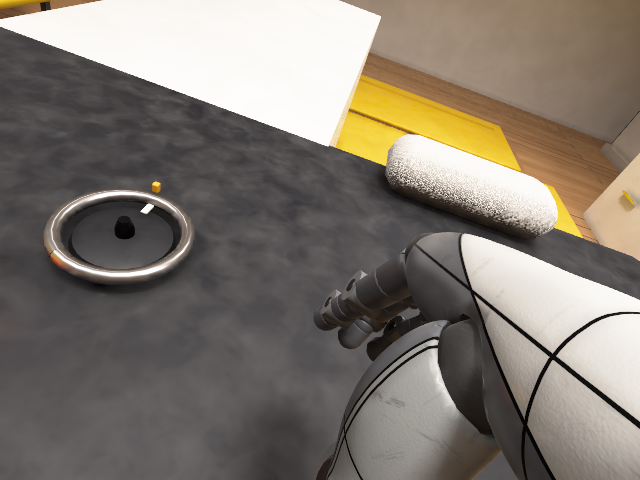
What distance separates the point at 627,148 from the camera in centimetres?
413.4

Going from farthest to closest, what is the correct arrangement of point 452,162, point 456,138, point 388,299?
point 456,138 → point 452,162 → point 388,299

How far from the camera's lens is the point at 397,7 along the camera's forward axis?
440.7 cm

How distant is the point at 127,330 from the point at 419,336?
348mm

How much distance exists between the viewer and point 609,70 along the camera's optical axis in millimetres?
4394

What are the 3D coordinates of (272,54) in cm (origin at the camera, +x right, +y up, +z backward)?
(-13.5, 52.6, -109.1)

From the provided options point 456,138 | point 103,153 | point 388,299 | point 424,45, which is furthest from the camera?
point 424,45

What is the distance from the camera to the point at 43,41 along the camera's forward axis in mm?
747

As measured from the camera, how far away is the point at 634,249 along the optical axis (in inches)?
91.41

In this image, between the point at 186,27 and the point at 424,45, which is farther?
the point at 424,45

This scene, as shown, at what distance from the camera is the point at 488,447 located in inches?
3.04

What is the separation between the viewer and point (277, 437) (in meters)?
0.33

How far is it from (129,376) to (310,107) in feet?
2.33

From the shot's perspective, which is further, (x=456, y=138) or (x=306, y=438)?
(x=456, y=138)

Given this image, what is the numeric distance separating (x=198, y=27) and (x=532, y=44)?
460.5 centimetres

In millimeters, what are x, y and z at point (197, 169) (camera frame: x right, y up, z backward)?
(-186, 107, -583)

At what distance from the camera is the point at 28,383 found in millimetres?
306

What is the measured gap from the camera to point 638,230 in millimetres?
2341

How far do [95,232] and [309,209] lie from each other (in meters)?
0.29

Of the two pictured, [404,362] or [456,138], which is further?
[456,138]

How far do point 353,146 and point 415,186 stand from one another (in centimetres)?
197.7

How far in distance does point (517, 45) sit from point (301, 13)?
3.89m

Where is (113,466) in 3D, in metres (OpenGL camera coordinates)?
(-0.152, -0.166, -0.282)
